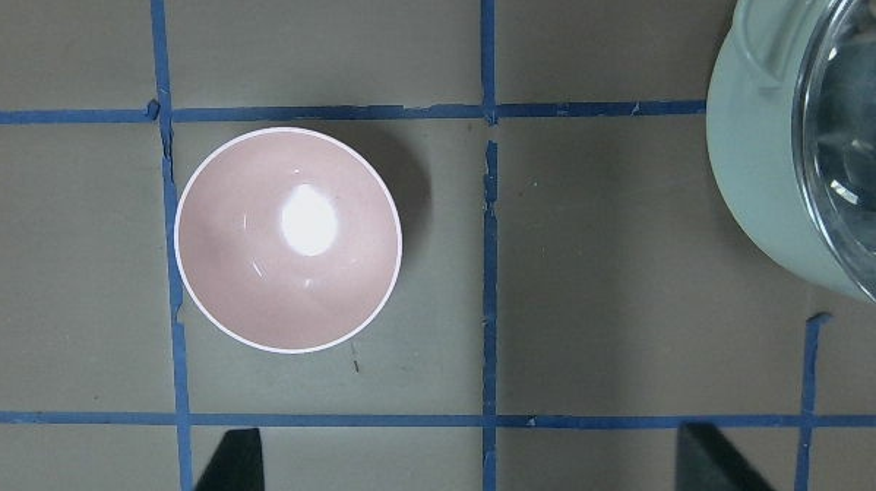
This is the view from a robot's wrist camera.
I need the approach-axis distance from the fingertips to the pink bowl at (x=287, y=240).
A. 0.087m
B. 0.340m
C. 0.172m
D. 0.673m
B.
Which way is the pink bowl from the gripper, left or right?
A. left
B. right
A.
